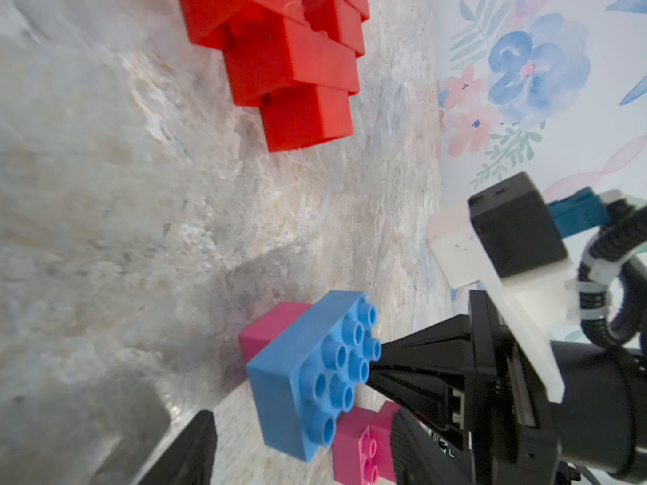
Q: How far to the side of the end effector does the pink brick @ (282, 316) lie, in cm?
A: For the pink brick @ (282, 316): 1 cm left.
